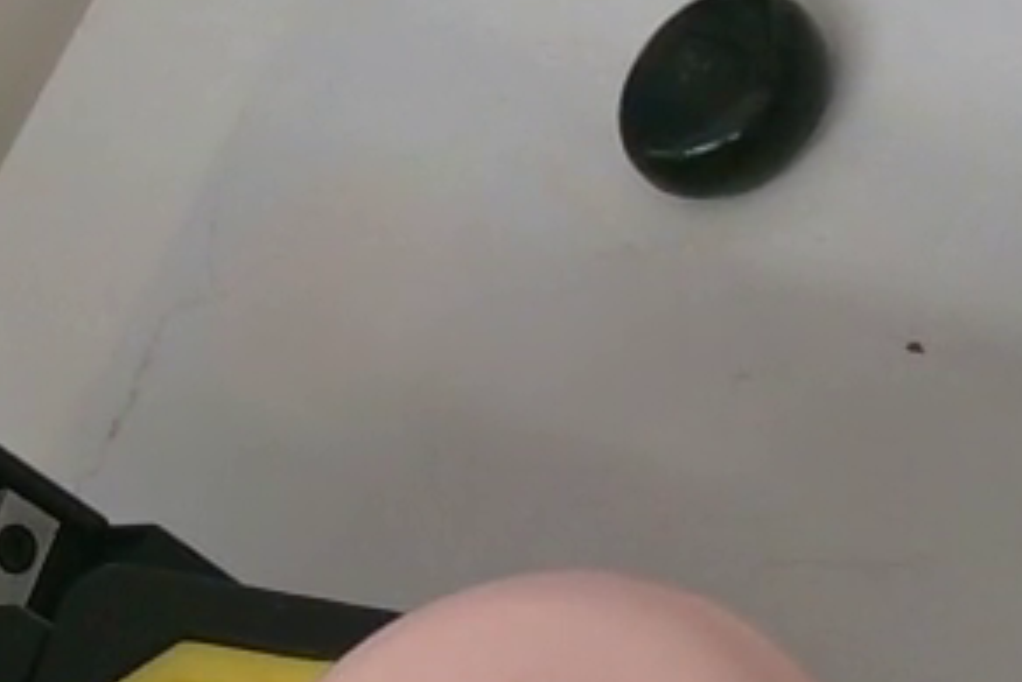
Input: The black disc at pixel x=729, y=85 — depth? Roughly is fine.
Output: 29 centimeters
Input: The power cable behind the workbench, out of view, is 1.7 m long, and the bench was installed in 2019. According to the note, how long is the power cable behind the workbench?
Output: The power cable is 1.7 m long.
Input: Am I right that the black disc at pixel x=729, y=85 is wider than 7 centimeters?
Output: no
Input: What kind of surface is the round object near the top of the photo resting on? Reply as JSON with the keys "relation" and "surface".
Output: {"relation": "on", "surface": "pale, whitish-grey flat surface"}
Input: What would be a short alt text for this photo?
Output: Dark round object on a pale surface
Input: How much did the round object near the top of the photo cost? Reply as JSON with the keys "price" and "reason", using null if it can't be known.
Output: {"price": null, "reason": "The photo can't tell what it cost."}
